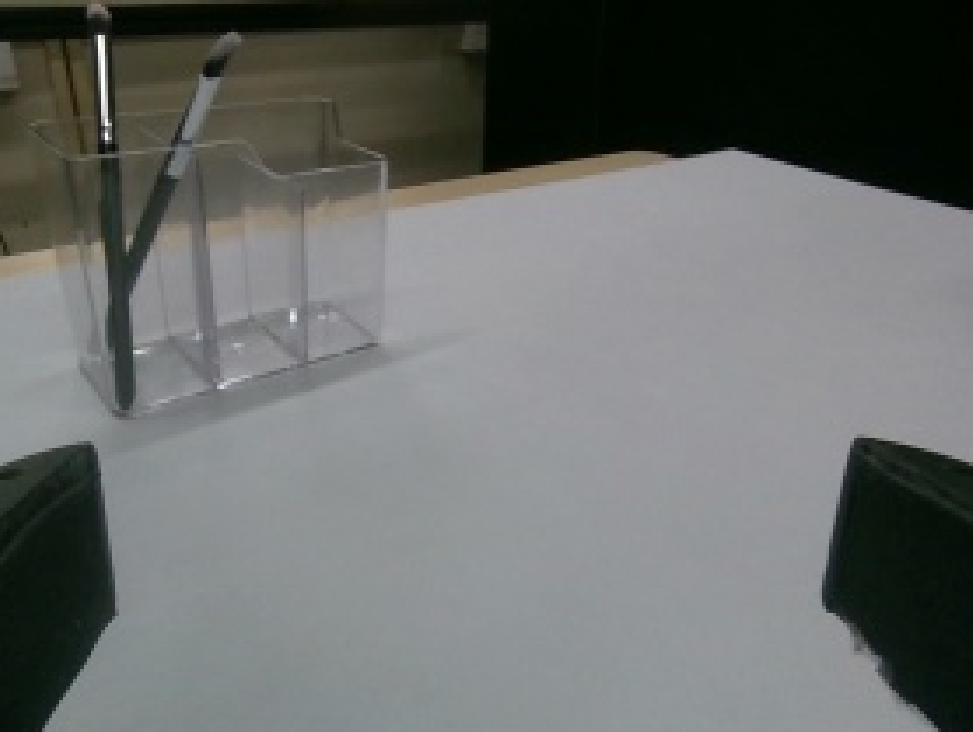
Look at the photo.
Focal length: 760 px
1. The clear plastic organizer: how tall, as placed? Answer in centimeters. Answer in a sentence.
I'd say 10 cm.
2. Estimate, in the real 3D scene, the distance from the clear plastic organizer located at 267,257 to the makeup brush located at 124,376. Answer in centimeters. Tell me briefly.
Roughly 7 cm in a straight line.
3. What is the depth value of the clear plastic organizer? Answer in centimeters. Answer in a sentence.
It's roughly 30 cm from the lens.
